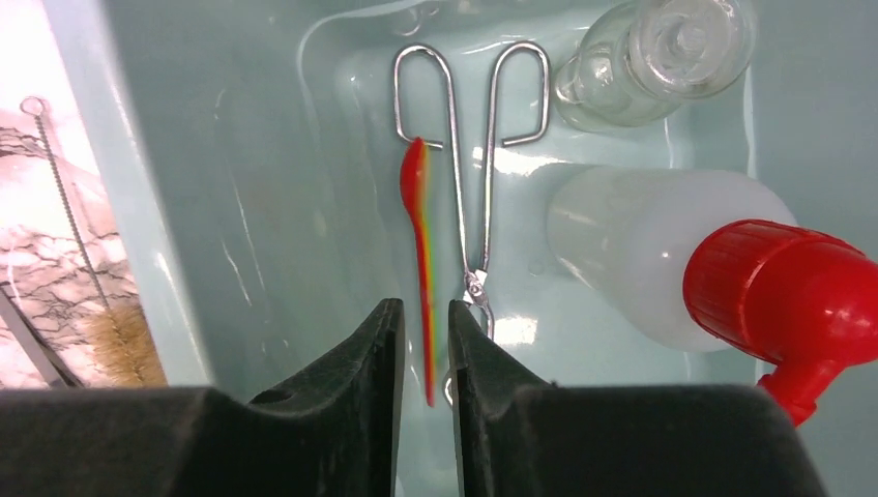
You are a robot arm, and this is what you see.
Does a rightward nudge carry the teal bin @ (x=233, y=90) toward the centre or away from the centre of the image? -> toward the centre
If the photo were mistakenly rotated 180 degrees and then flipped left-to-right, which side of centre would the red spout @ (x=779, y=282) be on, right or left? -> right
